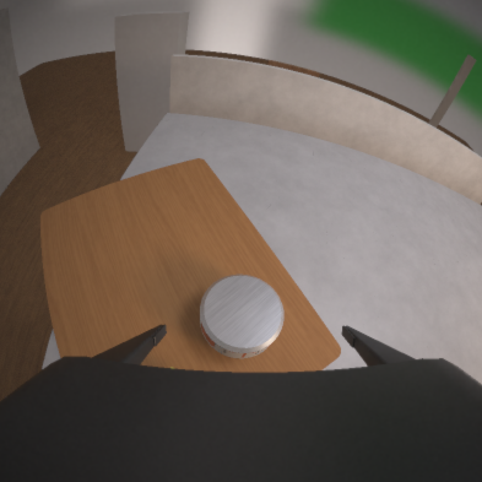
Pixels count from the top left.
(1) Relative to my gripper, is the can on the left or the right?
Solution: left
(2) How far are the pincers' tips from the spot at pixel x=371, y=264 in cm?
Solution: 28.1
(3) For the fingertips to meet the spot at pixel x=325, y=198, what sideways, vertical and forward/back shift is required in cm?
Solution: 12.3 right, then 11.6 up, then 29.3 forward
(4) lateral delta fingertips to the spot at pixel x=82, y=217
In cm, please.
Solution: 24.7 left
